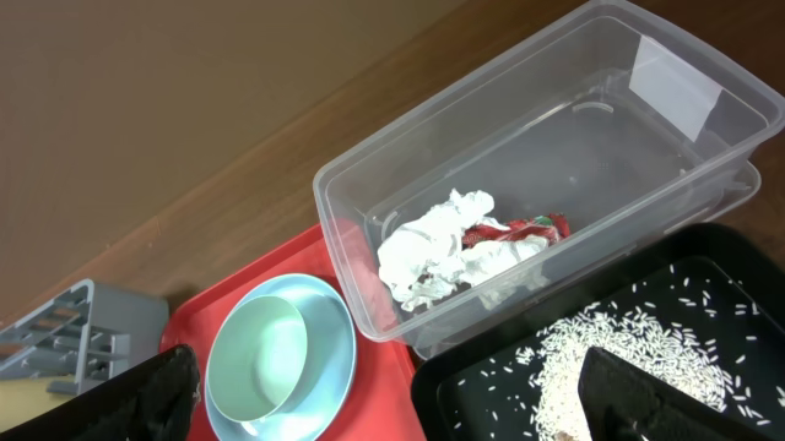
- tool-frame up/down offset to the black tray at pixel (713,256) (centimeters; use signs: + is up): -8.2
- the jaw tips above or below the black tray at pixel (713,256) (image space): below
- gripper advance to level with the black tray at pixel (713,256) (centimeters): 19.6
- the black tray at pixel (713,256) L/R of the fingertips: right
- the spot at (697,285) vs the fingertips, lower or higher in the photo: higher
